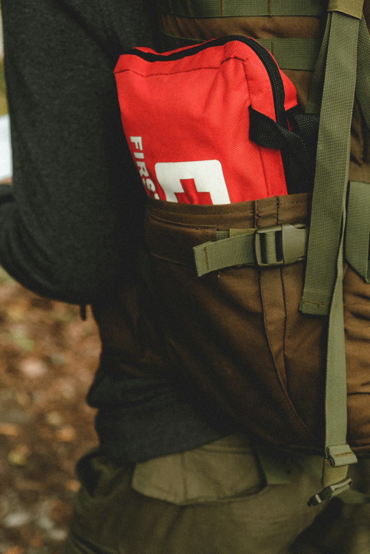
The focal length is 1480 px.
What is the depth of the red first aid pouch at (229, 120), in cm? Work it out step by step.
Endpoints: (121, 120), (318, 120)
True size ≈ 17.3 cm
Size in pixels = 318 − 121 = 197 px
Distance from the camera = focal length × true size / size in pixels = 1480 × 17.3 / 197 = 130.0 cm
